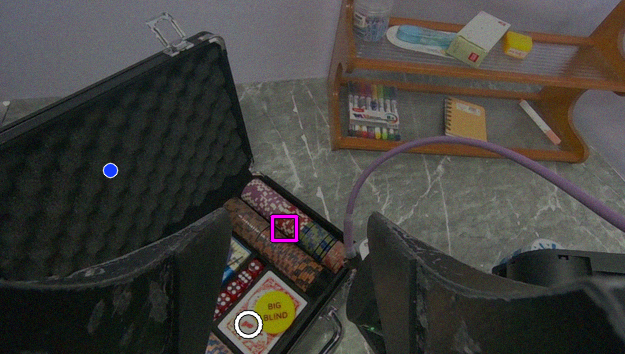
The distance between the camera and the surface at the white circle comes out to 37.6 cm.
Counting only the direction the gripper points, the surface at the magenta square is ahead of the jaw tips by 14.3 cm.
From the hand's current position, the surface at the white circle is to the left.
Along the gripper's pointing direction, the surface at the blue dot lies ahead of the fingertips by 12.7 cm.
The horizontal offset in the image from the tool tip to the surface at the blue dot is 19.9 cm left.
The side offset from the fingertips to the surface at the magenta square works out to 3.2 cm left.
